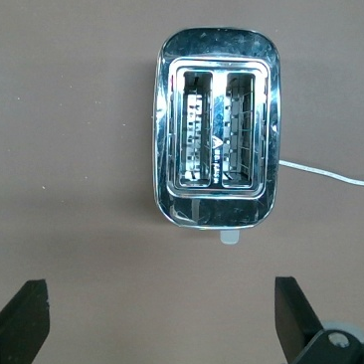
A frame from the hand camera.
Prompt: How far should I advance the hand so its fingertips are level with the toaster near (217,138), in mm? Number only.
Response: 311

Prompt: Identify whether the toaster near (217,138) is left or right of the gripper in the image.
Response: right

